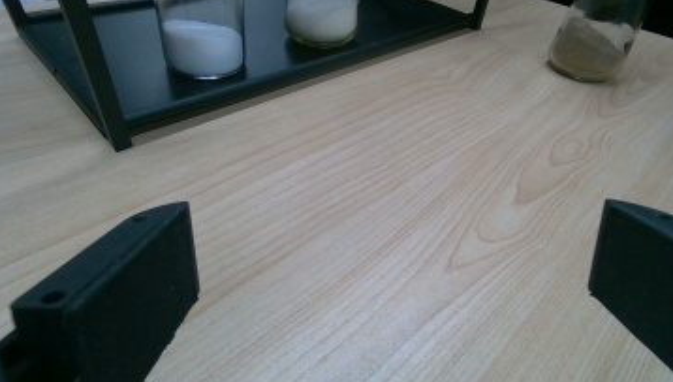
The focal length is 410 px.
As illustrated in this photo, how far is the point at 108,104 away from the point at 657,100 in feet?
1.497

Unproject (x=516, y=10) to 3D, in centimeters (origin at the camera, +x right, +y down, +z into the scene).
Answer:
(25.7, -25.8, 57.2)

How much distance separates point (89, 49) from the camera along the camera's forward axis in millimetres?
211

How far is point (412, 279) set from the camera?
18.6cm

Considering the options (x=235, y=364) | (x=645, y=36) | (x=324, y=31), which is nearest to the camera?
(x=235, y=364)

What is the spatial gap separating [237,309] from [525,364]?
116 mm

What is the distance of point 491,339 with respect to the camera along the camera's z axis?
0.164m

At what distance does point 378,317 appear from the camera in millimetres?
168

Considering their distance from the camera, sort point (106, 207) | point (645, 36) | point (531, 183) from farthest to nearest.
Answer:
point (645, 36)
point (531, 183)
point (106, 207)

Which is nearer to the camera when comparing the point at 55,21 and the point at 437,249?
the point at 437,249

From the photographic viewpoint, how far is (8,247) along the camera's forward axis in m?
0.181

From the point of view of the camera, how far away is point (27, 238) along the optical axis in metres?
0.186

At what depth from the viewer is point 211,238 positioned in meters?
0.195

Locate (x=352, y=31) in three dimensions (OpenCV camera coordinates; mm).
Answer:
(15, -146, 372)

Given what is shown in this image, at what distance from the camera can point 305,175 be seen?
0.784 ft

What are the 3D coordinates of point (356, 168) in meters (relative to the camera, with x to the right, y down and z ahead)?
(0.012, -0.014, 0.249)

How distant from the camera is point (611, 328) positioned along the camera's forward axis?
0.174 metres

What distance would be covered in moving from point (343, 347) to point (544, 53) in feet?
1.402

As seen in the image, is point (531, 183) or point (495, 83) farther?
point (495, 83)

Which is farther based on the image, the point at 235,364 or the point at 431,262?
the point at 431,262

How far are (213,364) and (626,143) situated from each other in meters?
0.327

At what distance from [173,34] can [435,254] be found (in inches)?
8.99

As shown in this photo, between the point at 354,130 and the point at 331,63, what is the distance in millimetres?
86
